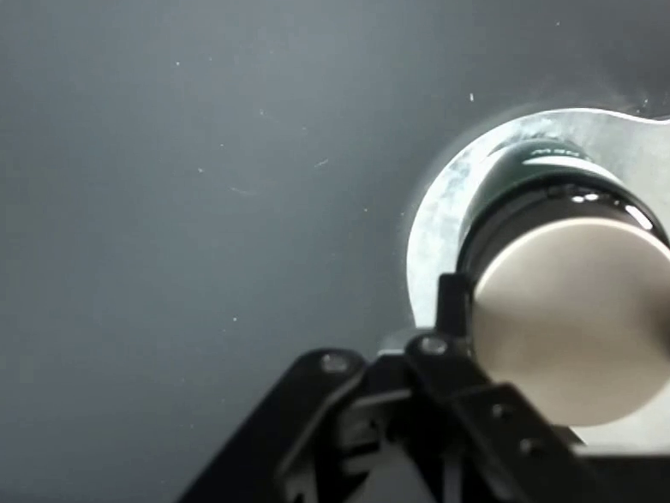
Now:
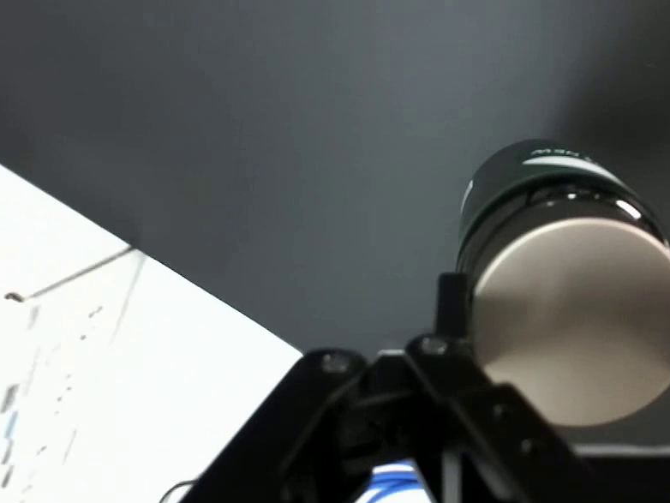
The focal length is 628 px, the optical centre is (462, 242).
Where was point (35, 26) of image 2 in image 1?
out of view
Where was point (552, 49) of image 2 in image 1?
[60, 14]
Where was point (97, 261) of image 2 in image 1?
out of view
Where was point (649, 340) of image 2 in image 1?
moved
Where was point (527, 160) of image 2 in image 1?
moved
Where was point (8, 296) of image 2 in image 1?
out of view
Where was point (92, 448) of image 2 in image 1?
out of view
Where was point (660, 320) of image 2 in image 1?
moved
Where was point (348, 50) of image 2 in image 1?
out of view
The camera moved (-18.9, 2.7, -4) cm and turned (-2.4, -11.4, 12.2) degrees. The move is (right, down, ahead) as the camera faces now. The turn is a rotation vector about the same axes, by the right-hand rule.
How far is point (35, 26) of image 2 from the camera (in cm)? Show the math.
Match in image 1: out of view, so can't triangulate
Depth ≈ 40.2 cm
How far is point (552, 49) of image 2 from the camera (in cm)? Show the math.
Match in image 1: (60, 14)
Lens distortion: small
With the camera's turn undone = (60, 14) rotated by (2.4, 11.4, -12.2) degrees = (177, 79)
Shift in x = 177 − 552 = -375 px
Pixels from centre = 177 − 462 = -285 px
Depth = (focal length × move right − pixels from centre × move ahead) ÷ shift = (628 × (-18.9) − (-285) × (-4)) ÷ (-375) = (-11869.2 − 1140) ÷ (-375) = -13009.2 ÷ (-375) = 34.7 cm
